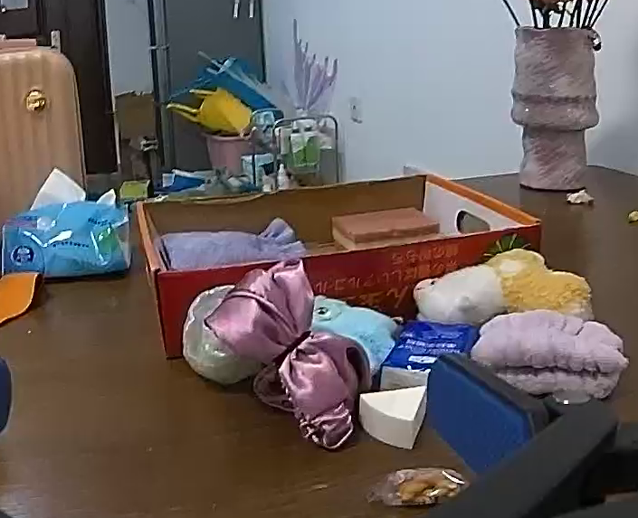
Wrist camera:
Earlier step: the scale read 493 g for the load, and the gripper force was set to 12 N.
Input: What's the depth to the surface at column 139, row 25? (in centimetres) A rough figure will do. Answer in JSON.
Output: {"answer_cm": 466}
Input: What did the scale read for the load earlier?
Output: 493 g
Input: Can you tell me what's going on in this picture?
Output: An open red box holding a few items sits among soft toys, tissue packs, a shiny pink fabric piece and other small things, with a vase, a suitcase and some clutter behind.
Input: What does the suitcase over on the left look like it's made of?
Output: Hard plastic
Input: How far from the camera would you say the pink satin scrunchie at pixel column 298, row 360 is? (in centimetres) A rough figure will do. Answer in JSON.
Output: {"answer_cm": 40}
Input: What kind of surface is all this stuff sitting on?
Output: A dark brown wooden table
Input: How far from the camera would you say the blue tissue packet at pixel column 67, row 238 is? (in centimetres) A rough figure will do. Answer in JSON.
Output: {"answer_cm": 65}
